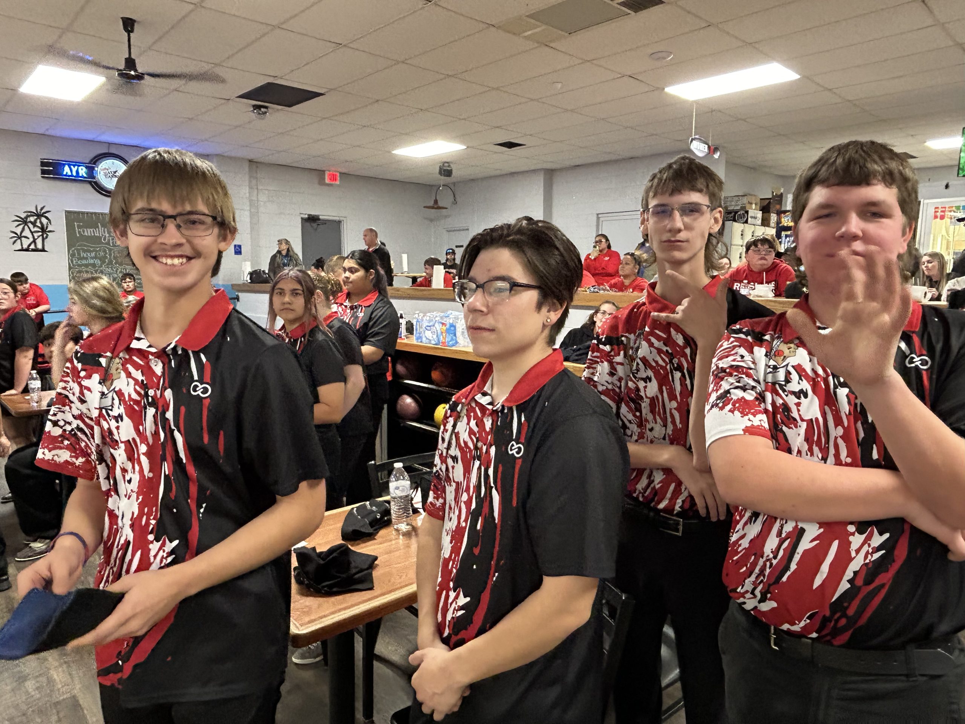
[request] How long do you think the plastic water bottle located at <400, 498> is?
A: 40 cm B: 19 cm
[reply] B
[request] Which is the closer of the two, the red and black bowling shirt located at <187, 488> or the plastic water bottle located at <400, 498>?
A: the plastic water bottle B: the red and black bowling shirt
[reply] B
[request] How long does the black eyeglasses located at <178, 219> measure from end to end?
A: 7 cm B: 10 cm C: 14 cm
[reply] C
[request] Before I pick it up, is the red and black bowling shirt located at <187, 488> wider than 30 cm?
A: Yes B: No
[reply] A
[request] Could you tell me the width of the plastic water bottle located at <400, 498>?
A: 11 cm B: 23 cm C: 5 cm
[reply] C
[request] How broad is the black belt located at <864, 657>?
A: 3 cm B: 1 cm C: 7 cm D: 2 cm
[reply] A
